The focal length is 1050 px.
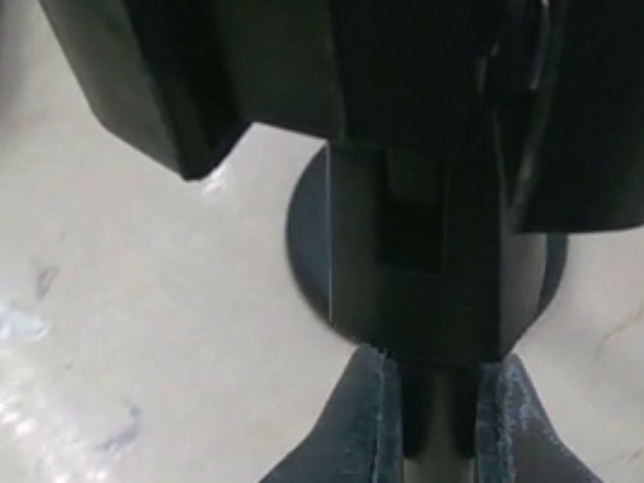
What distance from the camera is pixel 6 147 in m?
0.44

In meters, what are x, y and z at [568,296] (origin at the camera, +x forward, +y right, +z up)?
(0.397, 0.096, -0.022)

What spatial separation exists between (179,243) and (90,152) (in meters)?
0.06

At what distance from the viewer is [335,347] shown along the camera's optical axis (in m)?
0.39

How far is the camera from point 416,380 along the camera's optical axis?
0.354 ft

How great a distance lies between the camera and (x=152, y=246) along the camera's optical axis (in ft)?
1.36

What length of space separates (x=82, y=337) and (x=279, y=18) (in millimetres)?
348

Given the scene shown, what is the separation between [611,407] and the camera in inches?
14.67

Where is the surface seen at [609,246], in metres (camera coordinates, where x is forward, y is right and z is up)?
(0.407, 0.115, -0.002)

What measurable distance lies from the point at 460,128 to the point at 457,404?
0.156 ft

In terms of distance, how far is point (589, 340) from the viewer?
0.39 m

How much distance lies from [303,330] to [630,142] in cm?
33.5

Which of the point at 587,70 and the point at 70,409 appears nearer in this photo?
the point at 587,70

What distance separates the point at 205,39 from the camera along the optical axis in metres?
0.07

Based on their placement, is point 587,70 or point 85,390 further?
point 85,390

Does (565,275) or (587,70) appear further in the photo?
(565,275)

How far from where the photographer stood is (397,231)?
90mm

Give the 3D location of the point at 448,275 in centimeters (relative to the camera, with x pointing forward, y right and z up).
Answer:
(9.3, 1.1, -0.3)

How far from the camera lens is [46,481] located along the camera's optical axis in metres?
0.37

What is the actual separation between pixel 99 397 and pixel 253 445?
5.9cm

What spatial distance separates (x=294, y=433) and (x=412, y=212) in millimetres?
295
